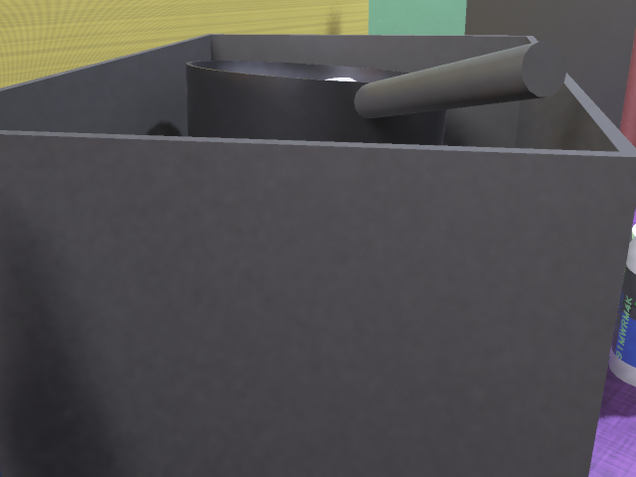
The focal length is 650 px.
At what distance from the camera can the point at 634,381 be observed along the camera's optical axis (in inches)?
18.06

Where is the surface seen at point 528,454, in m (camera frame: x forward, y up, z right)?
(0.258, -0.086, 0.083)

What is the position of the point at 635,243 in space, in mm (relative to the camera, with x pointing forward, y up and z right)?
(442, -4, 217)

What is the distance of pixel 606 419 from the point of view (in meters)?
0.43

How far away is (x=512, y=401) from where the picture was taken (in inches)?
9.84

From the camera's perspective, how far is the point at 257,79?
0.41 m

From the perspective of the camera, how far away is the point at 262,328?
26.1 centimetres

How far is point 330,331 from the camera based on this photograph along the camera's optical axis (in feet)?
0.84

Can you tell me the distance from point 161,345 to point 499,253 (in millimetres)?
143

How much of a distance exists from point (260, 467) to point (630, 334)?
0.970 feet

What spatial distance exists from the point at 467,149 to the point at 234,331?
0.384ft

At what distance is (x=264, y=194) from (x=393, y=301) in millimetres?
62

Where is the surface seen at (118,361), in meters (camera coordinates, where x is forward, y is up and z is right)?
(0.283, -0.053, -0.086)

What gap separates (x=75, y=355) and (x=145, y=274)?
2.24 inches

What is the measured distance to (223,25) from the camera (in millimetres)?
962

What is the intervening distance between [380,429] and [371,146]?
119 mm

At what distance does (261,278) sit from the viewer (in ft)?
0.83

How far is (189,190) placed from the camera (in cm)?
24.4
